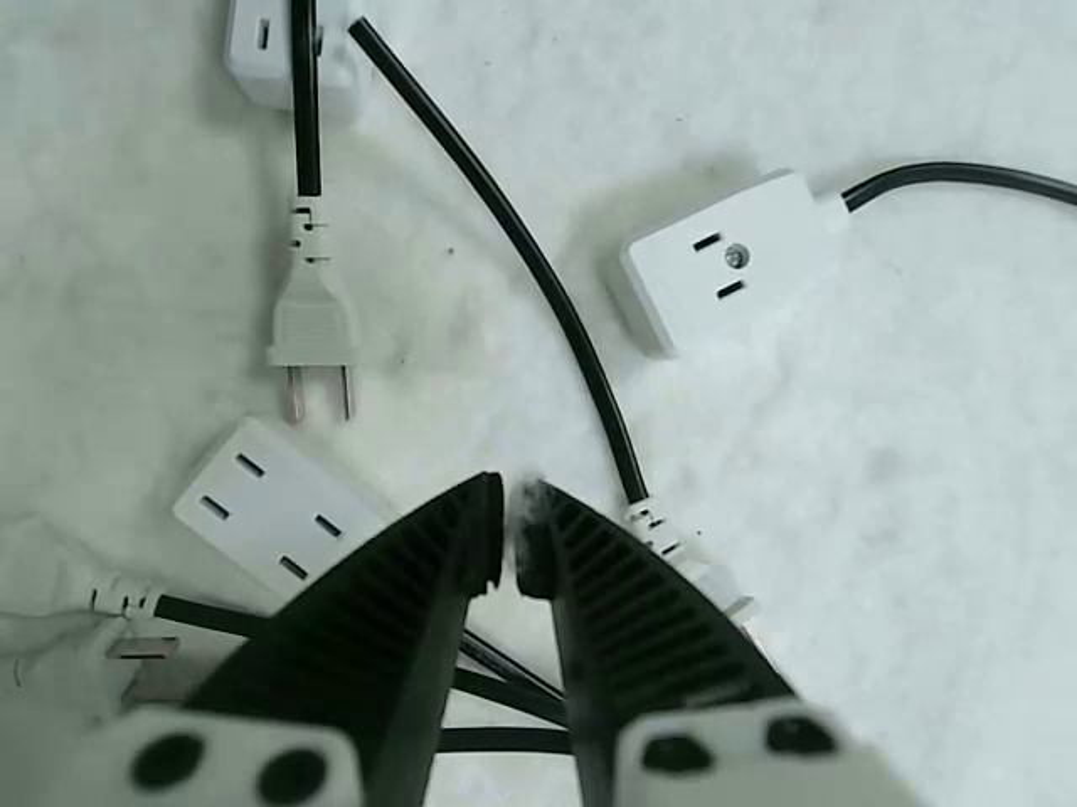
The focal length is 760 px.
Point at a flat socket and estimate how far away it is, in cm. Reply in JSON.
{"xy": [278, 495], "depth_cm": 16.7}
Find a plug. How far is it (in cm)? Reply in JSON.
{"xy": [315, 328], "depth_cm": 17.5}
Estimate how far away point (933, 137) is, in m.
0.194
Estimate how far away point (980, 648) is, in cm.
19.5
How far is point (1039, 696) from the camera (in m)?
0.196
